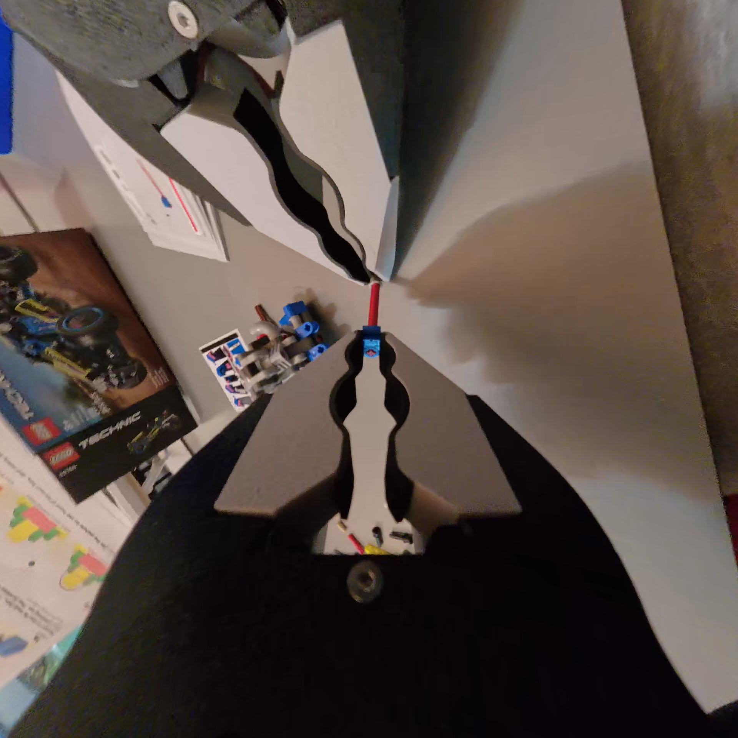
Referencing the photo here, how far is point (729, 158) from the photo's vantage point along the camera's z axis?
0.106 meters

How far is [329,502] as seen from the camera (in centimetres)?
7.0

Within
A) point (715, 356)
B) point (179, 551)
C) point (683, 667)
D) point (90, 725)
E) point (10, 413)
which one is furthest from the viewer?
point (10, 413)

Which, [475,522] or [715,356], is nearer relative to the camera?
[475,522]

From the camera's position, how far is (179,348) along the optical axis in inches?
13.82

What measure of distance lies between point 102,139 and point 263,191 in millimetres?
206

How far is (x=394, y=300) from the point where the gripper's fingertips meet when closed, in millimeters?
36

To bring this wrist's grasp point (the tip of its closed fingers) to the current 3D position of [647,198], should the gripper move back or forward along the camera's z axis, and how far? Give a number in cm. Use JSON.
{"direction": "back", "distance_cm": 4.8}

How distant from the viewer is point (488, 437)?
8.2 cm

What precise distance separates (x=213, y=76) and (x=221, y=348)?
0.788 feet

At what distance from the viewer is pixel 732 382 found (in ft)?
0.432

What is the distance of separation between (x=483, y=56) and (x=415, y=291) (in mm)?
91

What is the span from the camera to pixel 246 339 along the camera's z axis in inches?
10.67

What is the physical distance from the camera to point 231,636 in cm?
4.4

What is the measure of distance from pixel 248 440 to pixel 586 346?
14.0cm

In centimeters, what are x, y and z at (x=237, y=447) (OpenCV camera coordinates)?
(-3.3, 2.0, 7.8)

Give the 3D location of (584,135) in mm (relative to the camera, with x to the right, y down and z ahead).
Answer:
(74, -80, 106)

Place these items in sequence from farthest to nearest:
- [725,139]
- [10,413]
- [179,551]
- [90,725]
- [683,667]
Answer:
[10,413] > [683,667] > [725,139] > [179,551] > [90,725]

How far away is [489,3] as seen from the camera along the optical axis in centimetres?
10.4

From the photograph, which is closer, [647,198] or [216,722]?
[216,722]

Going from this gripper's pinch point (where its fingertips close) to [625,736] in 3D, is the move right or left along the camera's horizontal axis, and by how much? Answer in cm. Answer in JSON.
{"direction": "right", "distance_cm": 3.0}

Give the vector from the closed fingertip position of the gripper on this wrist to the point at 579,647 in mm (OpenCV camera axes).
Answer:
(29, 53, -109)

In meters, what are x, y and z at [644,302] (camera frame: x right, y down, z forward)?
(0.104, -0.025, 0.117)

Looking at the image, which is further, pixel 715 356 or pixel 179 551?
pixel 715 356

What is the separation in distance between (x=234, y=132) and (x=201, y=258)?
0.187m

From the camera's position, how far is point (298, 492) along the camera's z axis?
6.7cm
